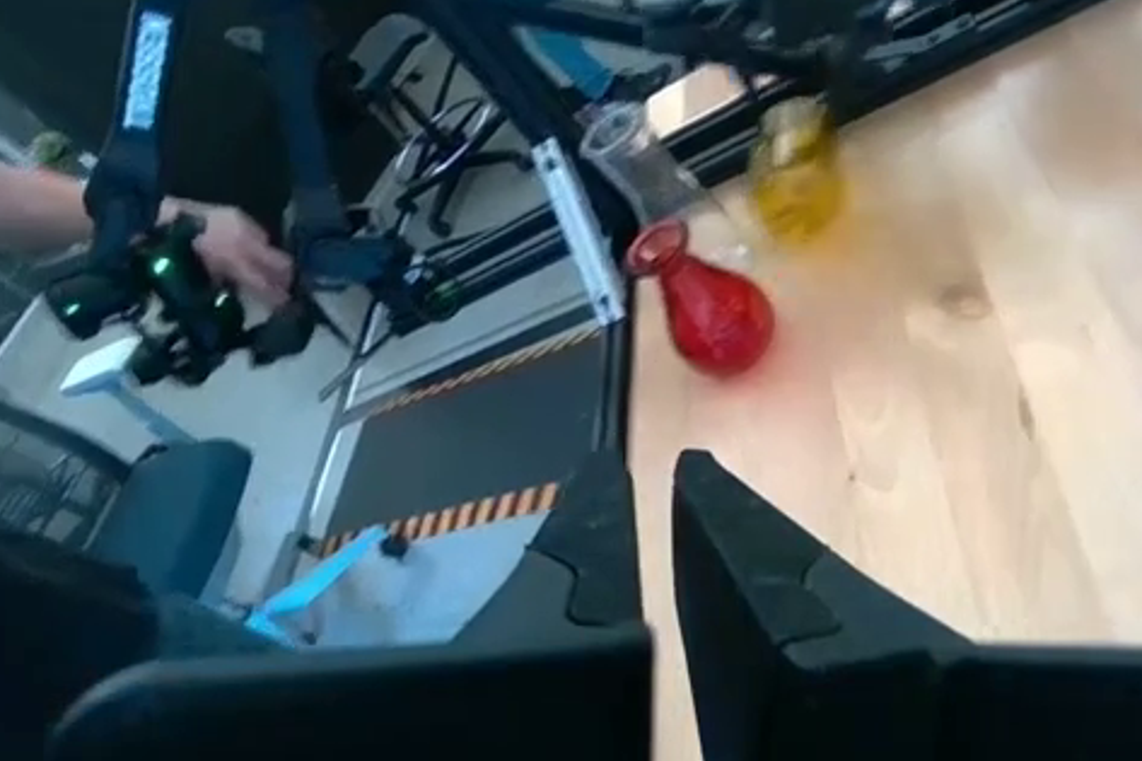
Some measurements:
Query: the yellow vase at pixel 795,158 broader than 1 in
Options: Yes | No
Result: Yes
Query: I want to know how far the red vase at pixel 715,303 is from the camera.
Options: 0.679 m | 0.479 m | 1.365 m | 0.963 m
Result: 0.479 m
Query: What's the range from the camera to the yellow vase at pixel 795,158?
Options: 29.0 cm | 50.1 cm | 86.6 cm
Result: 50.1 cm
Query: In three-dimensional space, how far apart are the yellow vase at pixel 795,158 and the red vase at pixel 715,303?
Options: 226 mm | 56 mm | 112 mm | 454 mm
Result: 112 mm
